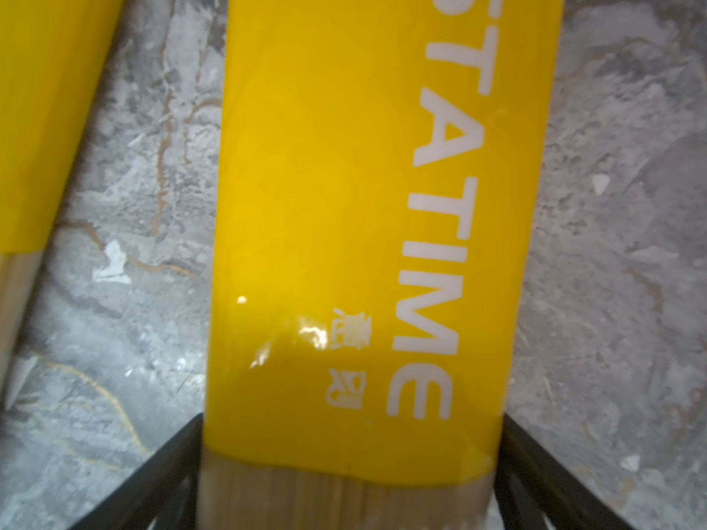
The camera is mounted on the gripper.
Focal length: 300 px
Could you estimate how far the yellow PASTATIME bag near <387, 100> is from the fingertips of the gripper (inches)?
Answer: It measures 4 in.
